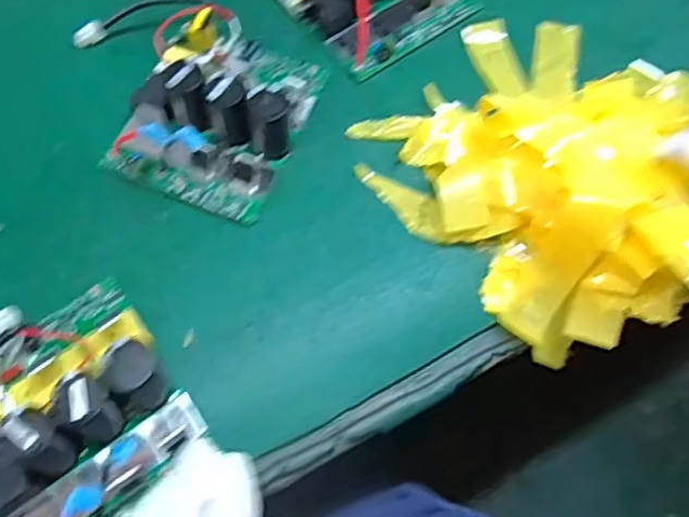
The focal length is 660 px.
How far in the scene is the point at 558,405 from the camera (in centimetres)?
115.7

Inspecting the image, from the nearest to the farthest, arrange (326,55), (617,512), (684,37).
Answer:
(326,55), (684,37), (617,512)

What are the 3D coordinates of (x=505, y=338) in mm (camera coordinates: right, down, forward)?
(95, 47, 425)

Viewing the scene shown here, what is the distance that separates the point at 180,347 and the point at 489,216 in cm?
21.1

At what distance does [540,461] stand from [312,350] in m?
0.841

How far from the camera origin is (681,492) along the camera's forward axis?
3.715 feet

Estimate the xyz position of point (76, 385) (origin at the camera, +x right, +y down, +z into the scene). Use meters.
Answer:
(-0.142, 0.067, 0.340)

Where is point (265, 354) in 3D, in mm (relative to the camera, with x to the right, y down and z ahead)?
(-49, 56, 399)

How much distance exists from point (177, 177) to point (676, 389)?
39.06 inches

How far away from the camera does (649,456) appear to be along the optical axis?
1151 millimetres

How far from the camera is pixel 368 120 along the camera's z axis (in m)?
0.483

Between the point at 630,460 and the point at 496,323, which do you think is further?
the point at 630,460

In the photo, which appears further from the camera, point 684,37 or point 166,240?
point 684,37

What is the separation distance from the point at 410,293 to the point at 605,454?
0.851 m

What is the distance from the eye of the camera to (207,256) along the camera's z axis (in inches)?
17.16

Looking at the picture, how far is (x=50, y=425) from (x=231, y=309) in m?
0.129

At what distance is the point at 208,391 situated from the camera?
388mm

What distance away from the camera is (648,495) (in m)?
1.132

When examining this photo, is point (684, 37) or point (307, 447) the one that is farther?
point (684, 37)

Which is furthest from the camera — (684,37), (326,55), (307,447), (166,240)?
(684,37)

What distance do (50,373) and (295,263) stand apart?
167mm

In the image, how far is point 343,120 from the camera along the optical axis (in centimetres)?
48.2

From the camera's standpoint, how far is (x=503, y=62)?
19.95 inches
